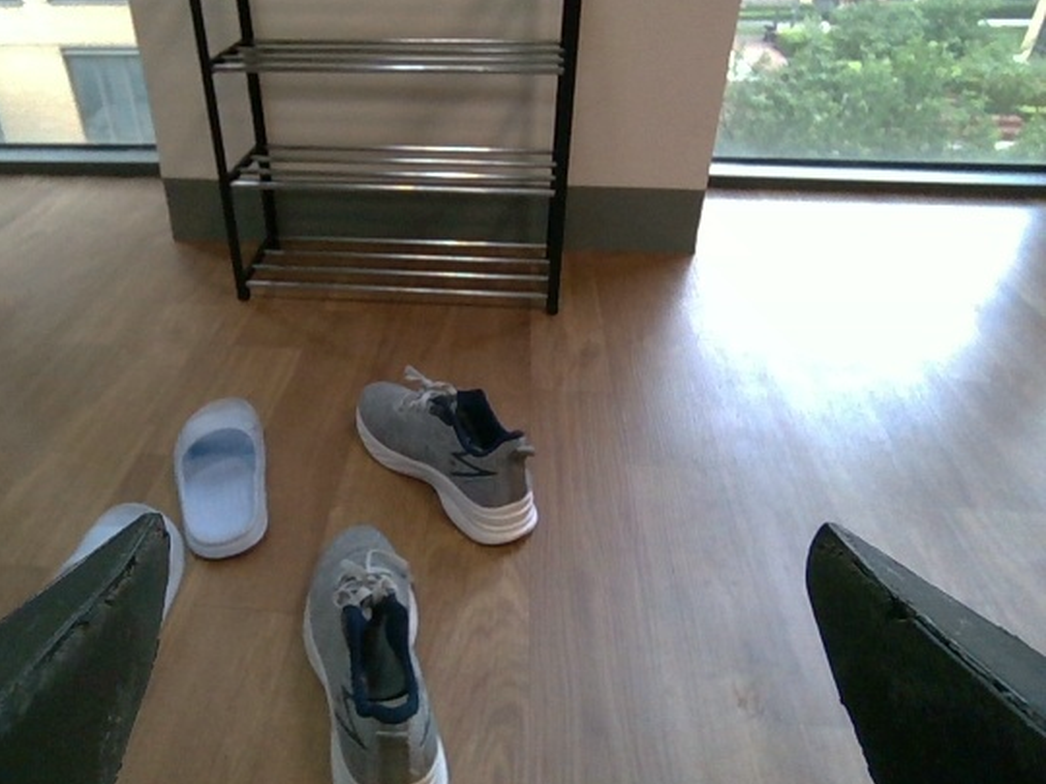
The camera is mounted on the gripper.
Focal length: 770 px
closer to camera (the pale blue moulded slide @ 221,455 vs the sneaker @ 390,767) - the sneaker
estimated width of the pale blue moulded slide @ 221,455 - 9.5 centimeters
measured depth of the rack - 130.0 centimeters
